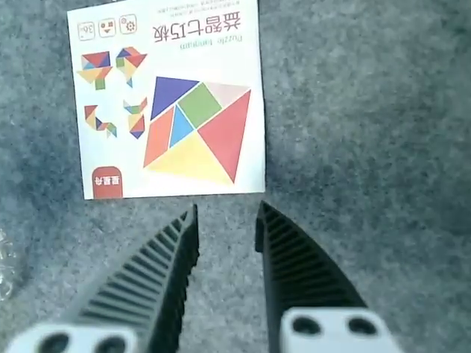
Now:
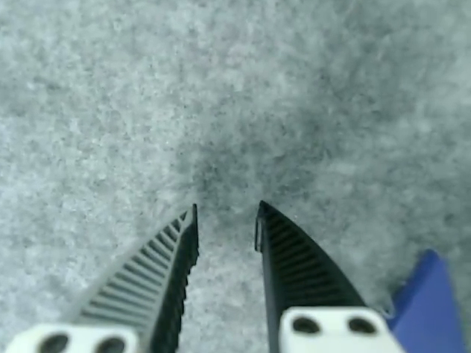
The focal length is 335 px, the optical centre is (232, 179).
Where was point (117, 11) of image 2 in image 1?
out of view
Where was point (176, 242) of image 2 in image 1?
on the gripper
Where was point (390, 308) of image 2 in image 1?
out of view
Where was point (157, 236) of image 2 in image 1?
on the gripper
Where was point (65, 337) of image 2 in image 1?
on the gripper
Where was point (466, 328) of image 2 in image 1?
out of view
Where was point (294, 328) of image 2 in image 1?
on the gripper
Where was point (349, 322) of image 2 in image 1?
on the gripper
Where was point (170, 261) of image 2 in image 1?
on the gripper
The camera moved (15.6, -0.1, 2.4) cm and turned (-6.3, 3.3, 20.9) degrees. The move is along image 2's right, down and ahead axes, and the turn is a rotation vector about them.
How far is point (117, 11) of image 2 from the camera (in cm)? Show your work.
Same point in image 1: out of view, so can't triangulate
Depth ~ 10.8 cm
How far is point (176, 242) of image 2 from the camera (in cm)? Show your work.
Same point in image 1: it moves with the camera, so can't triangulate
Depth ~ 10.3 cm
